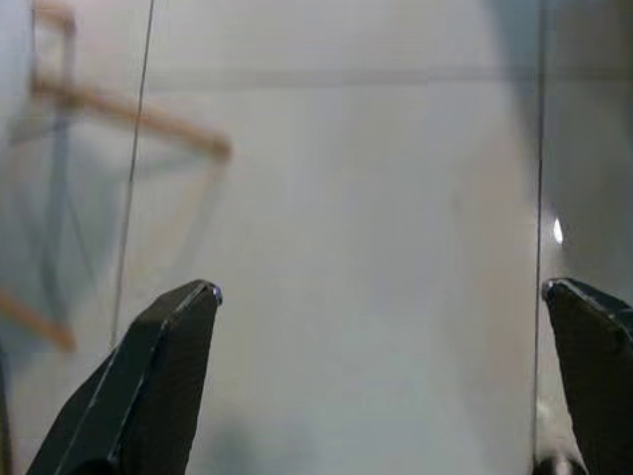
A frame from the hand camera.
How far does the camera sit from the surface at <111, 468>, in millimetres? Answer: About 67 mm
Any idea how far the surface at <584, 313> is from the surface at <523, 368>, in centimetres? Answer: About 61.1 cm
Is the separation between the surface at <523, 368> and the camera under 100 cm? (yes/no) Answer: Yes
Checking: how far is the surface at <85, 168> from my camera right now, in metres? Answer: About 0.901 m
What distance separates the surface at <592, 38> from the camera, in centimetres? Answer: About 71.9 cm
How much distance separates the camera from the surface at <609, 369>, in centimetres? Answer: About 8.3 cm
